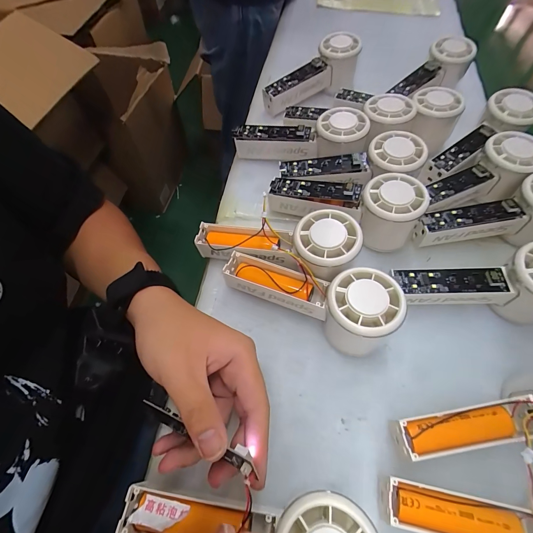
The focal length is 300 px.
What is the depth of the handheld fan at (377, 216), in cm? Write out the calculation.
Edges: (273, 179), (411, 232)
Actual span: about 15.2 cm
Span in the image = sqrt((411 - 273)^2 + (232 - 179)^2) = 148 px
Distance = focal length * actual span / span in the image = 300 * 15.2 / 148 = 30.8 cm
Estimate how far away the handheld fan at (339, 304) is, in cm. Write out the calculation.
Edges: (233, 251), (384, 342)
Actual span: about 15.8 cm
Span in the image = sqrt((384 - 233)^2 + (342 - 251)^2) = 176 px
Distance = focal length * actual span / span in the image = 300 * 15.8 / 176 = 26.9 cm
